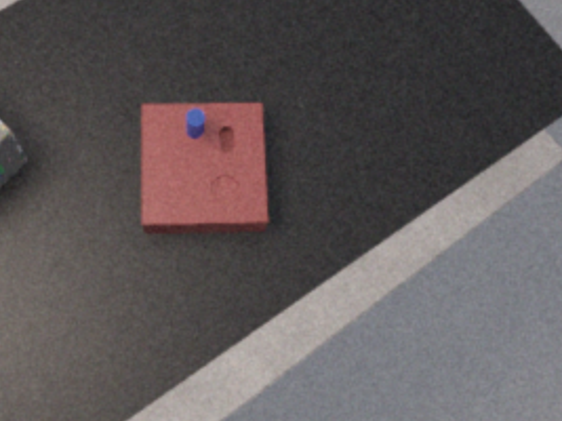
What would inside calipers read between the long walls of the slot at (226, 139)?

~11 millimetres

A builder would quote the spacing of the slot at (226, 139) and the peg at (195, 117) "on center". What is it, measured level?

~25 millimetres

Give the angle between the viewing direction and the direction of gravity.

~16 degrees

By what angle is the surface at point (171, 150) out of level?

~0 degrees

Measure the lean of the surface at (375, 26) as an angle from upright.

~90 degrees

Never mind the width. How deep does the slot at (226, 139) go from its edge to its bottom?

~11 millimetres

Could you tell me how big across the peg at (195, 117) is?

~13 millimetres

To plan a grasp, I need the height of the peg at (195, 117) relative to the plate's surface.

~27 millimetres

